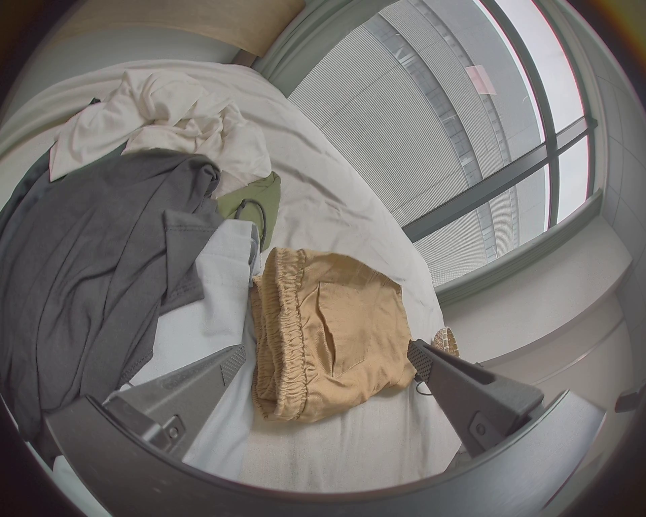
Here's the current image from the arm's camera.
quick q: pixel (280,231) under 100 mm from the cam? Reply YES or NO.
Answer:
NO
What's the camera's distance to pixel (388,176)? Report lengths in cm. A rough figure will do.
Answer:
roughly 113 cm
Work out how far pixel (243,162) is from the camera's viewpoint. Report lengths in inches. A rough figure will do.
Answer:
roughly 8 in
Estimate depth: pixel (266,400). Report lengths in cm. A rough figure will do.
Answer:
roughly 14 cm
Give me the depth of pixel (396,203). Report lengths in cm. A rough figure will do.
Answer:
roughly 127 cm
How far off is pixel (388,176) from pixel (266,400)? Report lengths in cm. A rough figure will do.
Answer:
roughly 134 cm
